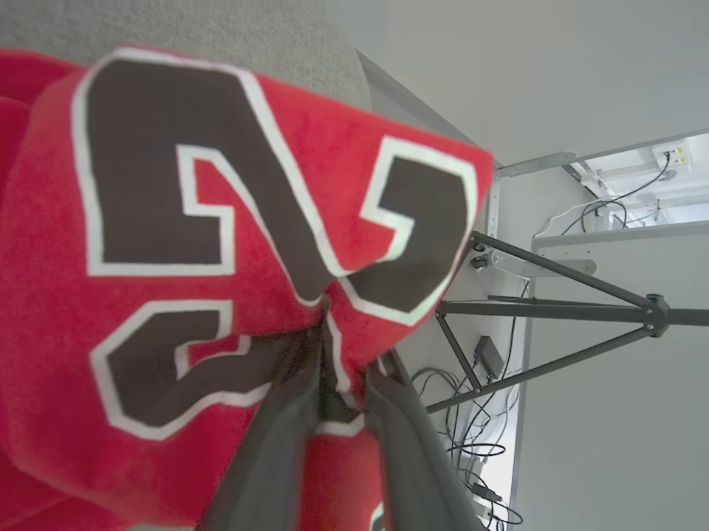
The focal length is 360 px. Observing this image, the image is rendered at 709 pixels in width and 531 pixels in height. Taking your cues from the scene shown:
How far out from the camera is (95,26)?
142 mm

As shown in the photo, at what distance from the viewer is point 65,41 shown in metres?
0.134

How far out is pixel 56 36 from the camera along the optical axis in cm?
13.2

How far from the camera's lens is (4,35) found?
120 mm

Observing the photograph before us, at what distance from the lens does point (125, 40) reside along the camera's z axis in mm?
150
